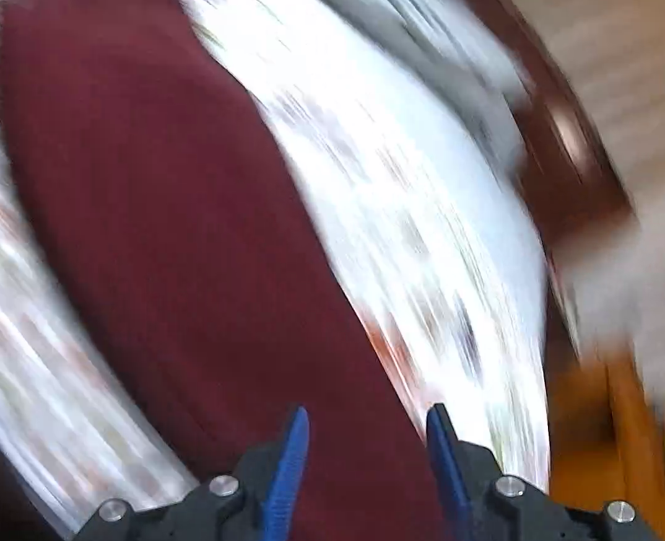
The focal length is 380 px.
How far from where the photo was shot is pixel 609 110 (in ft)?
4.626

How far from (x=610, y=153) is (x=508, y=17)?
868 millimetres

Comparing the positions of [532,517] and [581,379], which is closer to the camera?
[532,517]

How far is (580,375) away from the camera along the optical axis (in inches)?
71.85

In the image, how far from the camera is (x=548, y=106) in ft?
5.105

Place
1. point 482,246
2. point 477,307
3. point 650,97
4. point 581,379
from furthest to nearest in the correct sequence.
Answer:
point 581,379 → point 650,97 → point 482,246 → point 477,307

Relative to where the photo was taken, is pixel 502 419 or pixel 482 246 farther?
pixel 482 246

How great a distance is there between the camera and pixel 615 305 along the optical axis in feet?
5.891

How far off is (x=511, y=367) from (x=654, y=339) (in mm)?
2058

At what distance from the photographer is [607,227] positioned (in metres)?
1.602

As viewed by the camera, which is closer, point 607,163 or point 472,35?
point 472,35

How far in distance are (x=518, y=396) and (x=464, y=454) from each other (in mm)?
563

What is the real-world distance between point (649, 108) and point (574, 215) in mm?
764

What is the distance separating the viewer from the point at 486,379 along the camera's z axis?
0.473m

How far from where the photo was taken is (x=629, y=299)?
1751mm

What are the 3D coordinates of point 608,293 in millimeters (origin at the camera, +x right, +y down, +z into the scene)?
(1610, 80, 1802)

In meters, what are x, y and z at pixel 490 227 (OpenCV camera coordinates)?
(0.435, -0.130, 0.992)

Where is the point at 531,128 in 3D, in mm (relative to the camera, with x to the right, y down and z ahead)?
(961, -741, 1619)

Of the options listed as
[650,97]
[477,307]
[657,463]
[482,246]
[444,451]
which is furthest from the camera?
[650,97]

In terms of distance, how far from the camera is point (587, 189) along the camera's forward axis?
5.235 ft

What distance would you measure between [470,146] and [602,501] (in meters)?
1.528

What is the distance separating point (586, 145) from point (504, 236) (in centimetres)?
99.5

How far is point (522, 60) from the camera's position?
153.6cm
